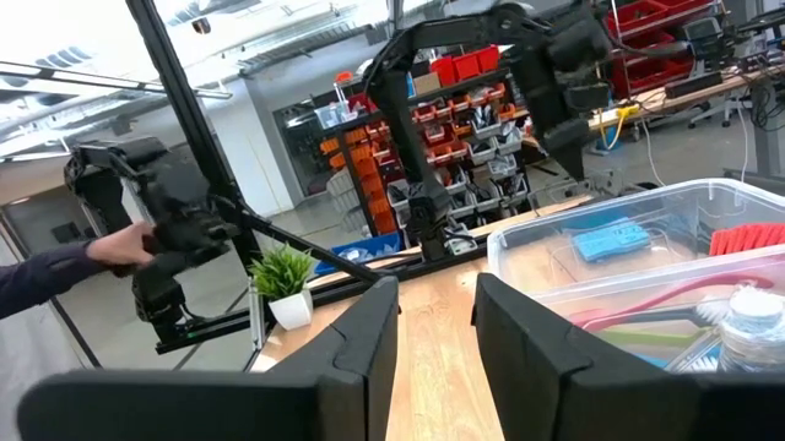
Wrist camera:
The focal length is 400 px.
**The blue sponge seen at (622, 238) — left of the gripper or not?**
no

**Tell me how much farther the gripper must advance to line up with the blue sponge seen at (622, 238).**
0.320 m

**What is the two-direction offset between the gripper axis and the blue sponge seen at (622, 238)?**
right: 0.250 m; down: 0.120 m

